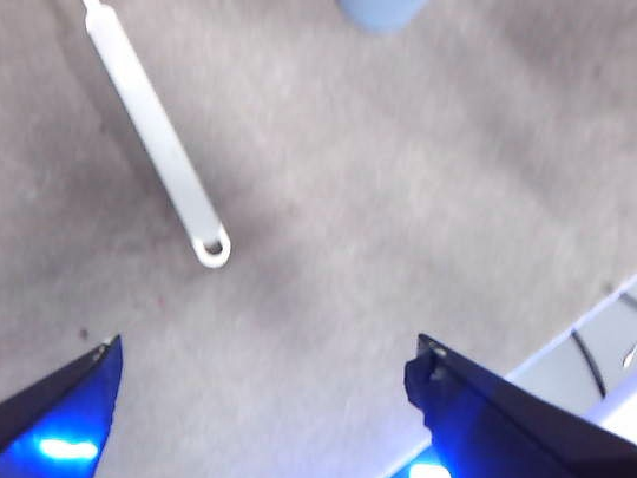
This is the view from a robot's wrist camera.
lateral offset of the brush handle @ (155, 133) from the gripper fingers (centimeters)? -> left: 6.7cm
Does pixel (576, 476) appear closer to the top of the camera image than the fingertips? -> no
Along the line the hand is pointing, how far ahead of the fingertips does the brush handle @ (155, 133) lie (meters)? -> 0.207m
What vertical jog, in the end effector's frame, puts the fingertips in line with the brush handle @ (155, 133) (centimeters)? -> up: 2.3cm
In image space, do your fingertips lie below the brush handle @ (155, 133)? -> yes
